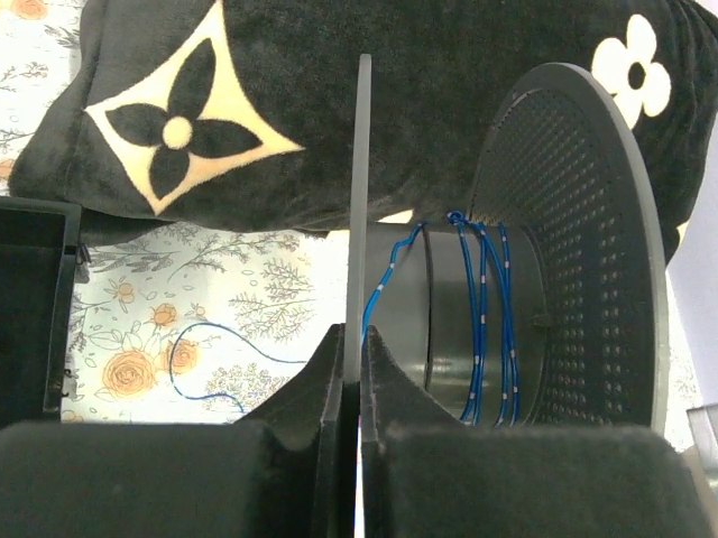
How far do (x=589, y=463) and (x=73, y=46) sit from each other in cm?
54.7

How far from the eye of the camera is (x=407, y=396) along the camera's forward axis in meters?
0.09

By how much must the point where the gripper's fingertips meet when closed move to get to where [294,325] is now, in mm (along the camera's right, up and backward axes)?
(-60, -34, -311)

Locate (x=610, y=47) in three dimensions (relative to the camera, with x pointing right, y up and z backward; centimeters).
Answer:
(20.2, 17.8, -38.5)

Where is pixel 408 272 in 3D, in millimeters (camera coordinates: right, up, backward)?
(17, -1, -162)

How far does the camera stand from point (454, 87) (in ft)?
1.14

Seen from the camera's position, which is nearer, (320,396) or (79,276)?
(320,396)

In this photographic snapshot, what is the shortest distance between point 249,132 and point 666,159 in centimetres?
37.3

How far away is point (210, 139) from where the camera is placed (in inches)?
13.17

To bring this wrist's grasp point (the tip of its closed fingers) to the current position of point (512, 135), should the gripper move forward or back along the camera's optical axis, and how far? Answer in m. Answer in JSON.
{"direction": "forward", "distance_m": 0.039}

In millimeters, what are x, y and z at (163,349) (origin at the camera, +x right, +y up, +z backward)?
(-166, -68, -407)

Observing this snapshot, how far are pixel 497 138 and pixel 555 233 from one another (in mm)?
74

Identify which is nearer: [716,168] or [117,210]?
[117,210]

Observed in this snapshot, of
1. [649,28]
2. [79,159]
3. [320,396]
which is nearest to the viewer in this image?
[320,396]

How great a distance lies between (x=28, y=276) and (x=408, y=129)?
0.32m

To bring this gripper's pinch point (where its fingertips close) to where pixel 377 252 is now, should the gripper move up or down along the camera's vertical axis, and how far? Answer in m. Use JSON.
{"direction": "up", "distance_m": 0.026}

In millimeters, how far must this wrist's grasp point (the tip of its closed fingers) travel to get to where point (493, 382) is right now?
47

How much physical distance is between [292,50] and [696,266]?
0.74 m

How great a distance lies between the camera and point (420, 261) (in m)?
0.17

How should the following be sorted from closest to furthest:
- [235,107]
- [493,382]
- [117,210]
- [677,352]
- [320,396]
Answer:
[320,396] → [493,382] → [235,107] → [117,210] → [677,352]

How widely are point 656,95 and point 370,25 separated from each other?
27.1 centimetres

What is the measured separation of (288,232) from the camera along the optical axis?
19.08 inches

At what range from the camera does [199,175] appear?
35.6cm

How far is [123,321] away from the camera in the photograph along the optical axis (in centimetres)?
40.1

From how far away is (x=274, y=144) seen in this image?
342 mm

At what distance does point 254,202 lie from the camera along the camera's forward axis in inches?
15.08

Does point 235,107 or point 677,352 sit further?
point 677,352
